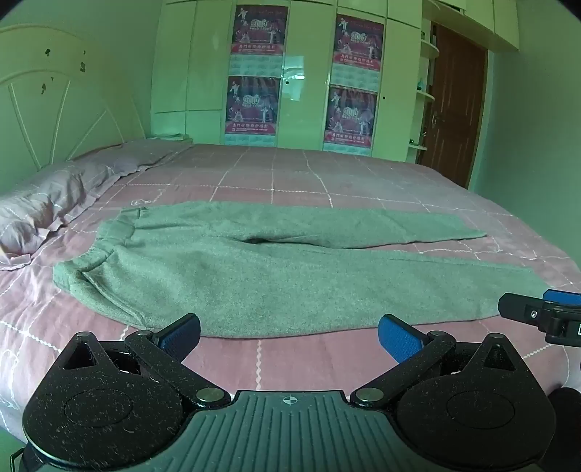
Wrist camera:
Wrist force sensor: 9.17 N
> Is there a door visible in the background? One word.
Yes
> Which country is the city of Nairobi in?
Nairobi is in Kenya.
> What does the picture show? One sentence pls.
A gripper's view of a bedroom, with a grey-green garment laid out on a bed in front of light green cabinets.
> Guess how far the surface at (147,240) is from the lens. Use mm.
418
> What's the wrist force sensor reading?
The wrist force sensor reads 9.17 N.
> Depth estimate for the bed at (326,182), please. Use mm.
858
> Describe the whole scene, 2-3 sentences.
A grey-green pair of pants is spread out on a bed with a pale pink, striped cover, and the black gripper jaws with blue tips are in the foreground. Behind the bed are glossy light green cabinets with posters on them, and a dark wooden door stands to the right. A bunched-up grey cloth lies along the left side of the bed.
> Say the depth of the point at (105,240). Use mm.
391
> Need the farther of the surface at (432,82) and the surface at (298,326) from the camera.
surface at (432,82)
